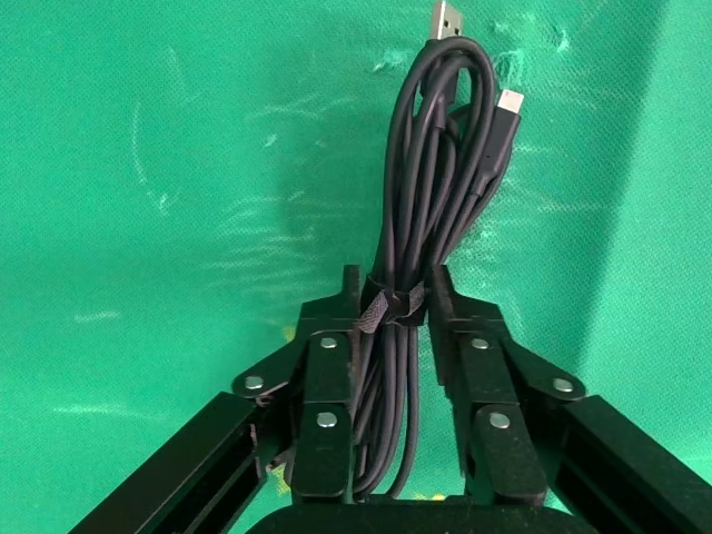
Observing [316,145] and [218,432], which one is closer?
[218,432]

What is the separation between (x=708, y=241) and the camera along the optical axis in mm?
177

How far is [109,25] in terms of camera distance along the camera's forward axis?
0.178 m

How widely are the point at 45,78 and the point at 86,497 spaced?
6.88 inches

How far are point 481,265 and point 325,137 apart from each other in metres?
0.076

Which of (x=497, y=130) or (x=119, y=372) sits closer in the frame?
(x=497, y=130)

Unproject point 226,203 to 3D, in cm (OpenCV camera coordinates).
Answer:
(-4.9, -2.4, 18.6)

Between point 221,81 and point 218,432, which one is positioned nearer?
point 218,432

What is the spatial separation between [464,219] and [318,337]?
6.3cm

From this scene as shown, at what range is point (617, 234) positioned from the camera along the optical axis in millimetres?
178

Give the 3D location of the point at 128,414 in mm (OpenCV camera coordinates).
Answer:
(-96, 62, 205)

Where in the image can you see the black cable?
(432, 200)

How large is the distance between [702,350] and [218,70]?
213 millimetres

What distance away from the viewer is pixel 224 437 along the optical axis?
0.303 ft

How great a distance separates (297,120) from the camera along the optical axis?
17.9cm

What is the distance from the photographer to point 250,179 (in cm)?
18.4

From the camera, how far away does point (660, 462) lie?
0.275 feet

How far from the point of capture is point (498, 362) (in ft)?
0.365
